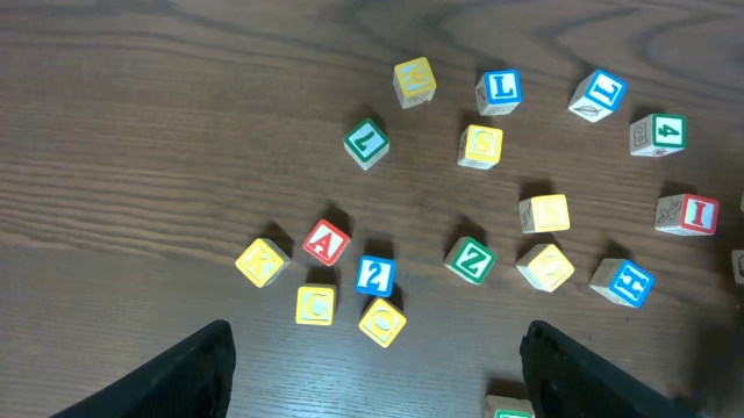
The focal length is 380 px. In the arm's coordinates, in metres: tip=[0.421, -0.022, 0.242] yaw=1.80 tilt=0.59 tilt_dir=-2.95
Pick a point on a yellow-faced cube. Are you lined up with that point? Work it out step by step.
Yellow-faced cube: pixel (384, 319)
Where the gripper would land: (366, 286)
Error right in the image: about 0.014 m
Error up in the image: about -0.026 m
Image right, in the arm's axes = (cos(yaw), sin(yaw)) = (cos(1.80), sin(1.80)) = (-0.227, 0.974)
Image up, in the arm's axes = (-sin(yaw), cos(yaw)) = (-0.974, -0.227)
Move = error right * image right + error up * image up = 0.014 * (-0.227, 0.974) + (-0.026) * (-0.974, -0.227) = (0.022, 0.020) m
New position = tip + move = (0.421, -0.022) + (0.022, 0.020) = (0.443, -0.002) m
Distance to move = sqrt(0.022^2 + 0.020^2) = 0.030 m
Lined up (within 0.02 m)? 0.030 >= 0.02, so no
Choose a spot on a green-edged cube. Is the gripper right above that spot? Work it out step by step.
Green-edged cube: pixel (471, 259)
Where the gripper would land: (366, 286)
Error right in the image: about 0.086 m
Error up in the image: about 0.023 m
Image right, in the arm's axes = (cos(yaw), sin(yaw)) = (cos(1.80), sin(1.80)) = (-0.227, 0.974)
Image up, in the arm's axes = (-sin(yaw), cos(yaw)) = (-0.974, -0.227)
Move = error right * image right + error up * image up = 0.086 * (-0.227, 0.974) + 0.023 * (-0.974, -0.227) = (-0.042, 0.079) m
New position = tip + move = (0.421, -0.022) + (-0.042, 0.079) = (0.379, 0.057) m
Distance to move = sqrt((-0.042)^2 + 0.079^2) = 0.089 m
Lined up (within 0.02 m)? 0.089 >= 0.02, so no
